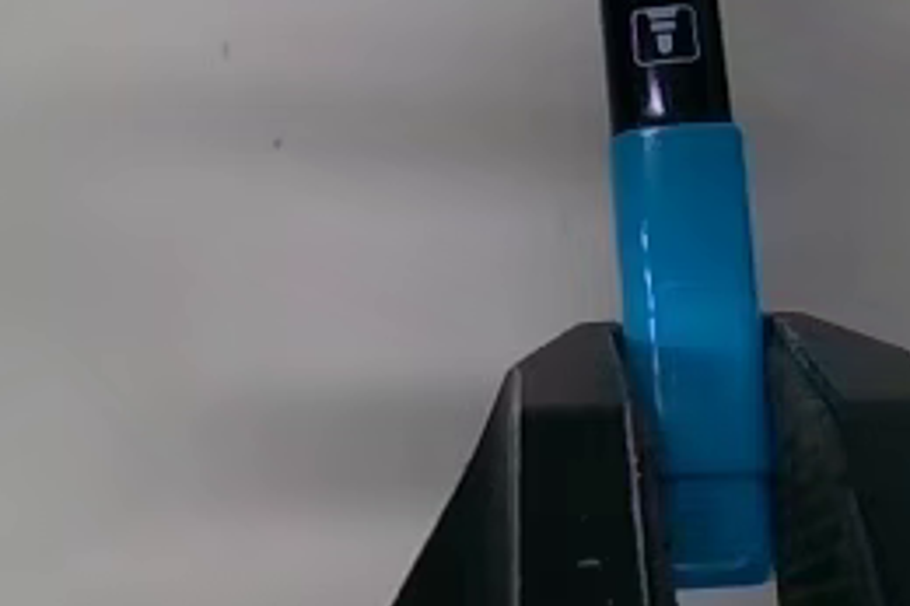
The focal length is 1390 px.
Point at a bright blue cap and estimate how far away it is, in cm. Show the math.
Location: (677, 274)
Opposite edges: (673, 128), (719, 585)
Span in pixels = √((719 - 673)² + (585 - 128)²) = 459 px
Physical span ≈ 3.3 cm
Depth = focal length × physical span / span in pixels = 1390 × 3.3 / 459 = 10.0 cm
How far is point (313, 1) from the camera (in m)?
0.18
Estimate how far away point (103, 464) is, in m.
0.16
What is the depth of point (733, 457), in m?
0.09
